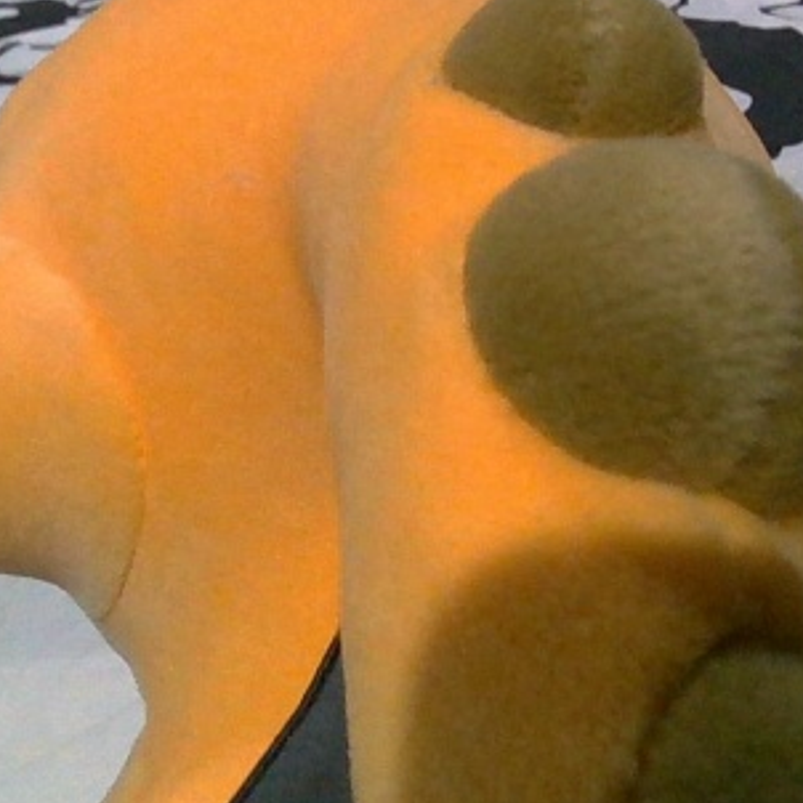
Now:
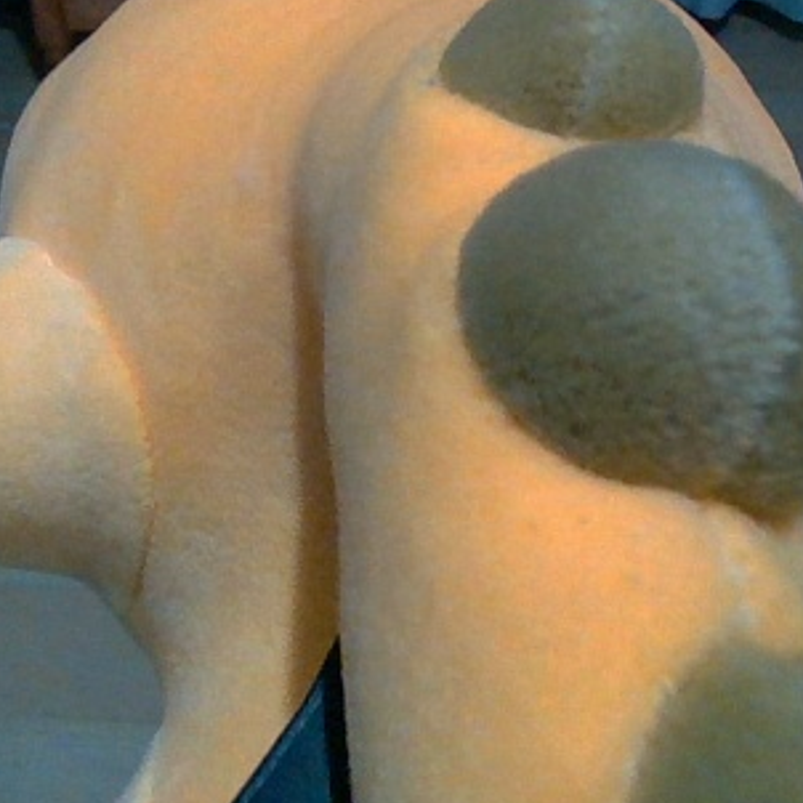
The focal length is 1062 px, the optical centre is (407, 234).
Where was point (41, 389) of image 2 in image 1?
moved
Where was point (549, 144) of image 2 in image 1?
moved
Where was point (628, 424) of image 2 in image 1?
on the gripper
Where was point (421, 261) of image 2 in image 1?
moved
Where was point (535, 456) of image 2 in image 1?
moved
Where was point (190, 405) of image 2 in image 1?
moved
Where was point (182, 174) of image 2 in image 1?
moved
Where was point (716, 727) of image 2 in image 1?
on the gripper
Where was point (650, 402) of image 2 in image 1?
on the gripper
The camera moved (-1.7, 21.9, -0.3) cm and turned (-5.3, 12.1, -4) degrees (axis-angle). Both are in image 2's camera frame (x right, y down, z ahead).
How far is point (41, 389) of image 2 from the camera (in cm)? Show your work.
In image 1: it moved, so can't triangulate
Depth by eye ≈ 12.1 cm
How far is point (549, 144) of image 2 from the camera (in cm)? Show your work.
In image 1: it moved, so can't triangulate
Depth by eye ≈ 7.4 cm
